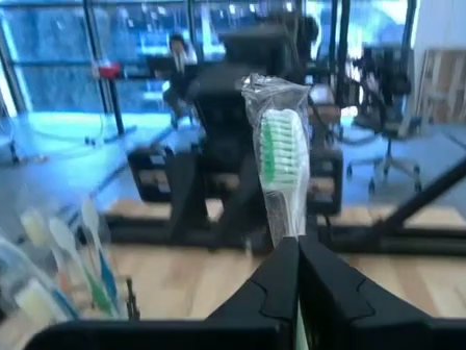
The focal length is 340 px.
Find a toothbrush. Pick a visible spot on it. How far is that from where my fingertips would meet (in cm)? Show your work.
Where the fingertips would meet: at (299, 249), depth ≈ 11.0 cm
Toothbrush: at (89, 213), depth ≈ 33.4 cm
Forward = object depth - fingertip depth = 33.4 - 11.0 = 22.4 cm
Right of the fingertips ≈ -18.8 cm
Down from the fingertips ≈ 0.3 cm
Straight-line distance = √(forward² + right² + down²) = √(22.4² + (-18.8)² + 0.3²) = 29.2 cm
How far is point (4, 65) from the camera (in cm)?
433.5
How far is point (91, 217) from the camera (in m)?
0.335
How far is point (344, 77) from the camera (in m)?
2.312
